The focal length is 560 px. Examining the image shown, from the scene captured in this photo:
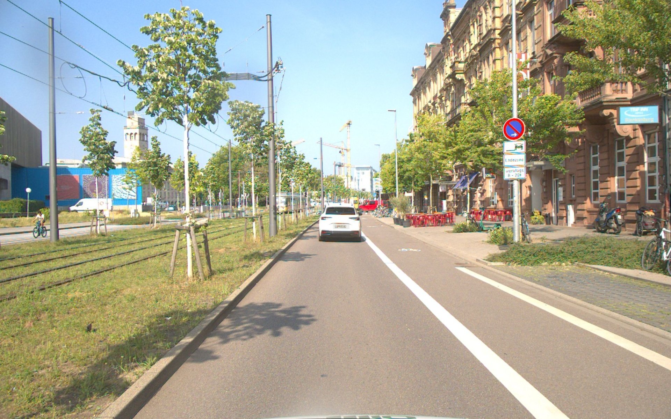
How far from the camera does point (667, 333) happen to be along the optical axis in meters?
6.86

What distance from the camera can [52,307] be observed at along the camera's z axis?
342 inches

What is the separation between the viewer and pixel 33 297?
376 inches

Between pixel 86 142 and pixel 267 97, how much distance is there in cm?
1140

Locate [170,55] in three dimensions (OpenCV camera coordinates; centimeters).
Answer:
(-333, -280, 1099)

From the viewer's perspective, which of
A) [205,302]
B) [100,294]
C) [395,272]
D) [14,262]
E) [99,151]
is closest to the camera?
[205,302]

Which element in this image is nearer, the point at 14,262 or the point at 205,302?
the point at 205,302

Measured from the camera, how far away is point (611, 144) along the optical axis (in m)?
24.2

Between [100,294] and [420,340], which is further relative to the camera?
[100,294]

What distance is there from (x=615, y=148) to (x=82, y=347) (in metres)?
23.6

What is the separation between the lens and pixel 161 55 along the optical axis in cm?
1067

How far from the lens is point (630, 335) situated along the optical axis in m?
6.77

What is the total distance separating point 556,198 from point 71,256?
24.0 metres

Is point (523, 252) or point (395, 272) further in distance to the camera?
point (523, 252)

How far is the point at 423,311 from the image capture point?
827 cm

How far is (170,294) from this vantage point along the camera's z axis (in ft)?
30.4

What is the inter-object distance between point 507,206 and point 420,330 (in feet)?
109

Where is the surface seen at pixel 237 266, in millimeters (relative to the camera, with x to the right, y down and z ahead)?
(-2447, 1373, 13380)

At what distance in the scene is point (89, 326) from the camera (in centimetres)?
713

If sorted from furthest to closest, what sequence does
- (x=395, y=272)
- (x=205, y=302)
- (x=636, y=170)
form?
(x=636, y=170)
(x=395, y=272)
(x=205, y=302)

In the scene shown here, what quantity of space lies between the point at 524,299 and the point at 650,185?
1528cm

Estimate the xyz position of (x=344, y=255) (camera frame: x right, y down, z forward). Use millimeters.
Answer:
(105, 1444, 17483)

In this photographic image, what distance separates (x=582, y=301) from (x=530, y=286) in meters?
1.95
